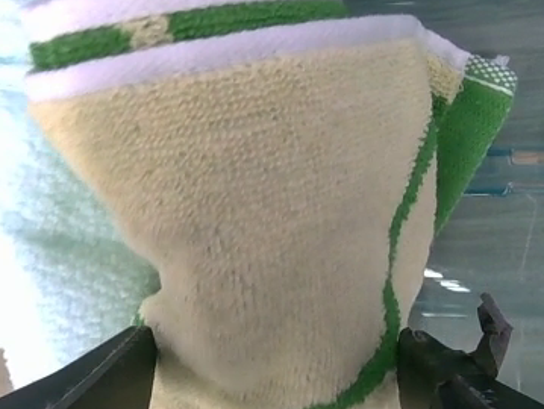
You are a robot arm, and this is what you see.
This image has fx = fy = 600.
The mint towel located at [25, 205] sits 15.3 centimeters from the camera.
Of the two, the yellow towel located at [282, 190] and point [502, 220], the farther is point [502, 220].
From the viewpoint of this photo, point [226, 141] is 11.0 centimeters away.
In the real scene, the yellow towel located at [282, 190] and the mint towel located at [25, 205] are separated by 7.5 centimeters, point to point.
From the viewpoint of this photo, point [390, 44] is 12.3 centimeters away.
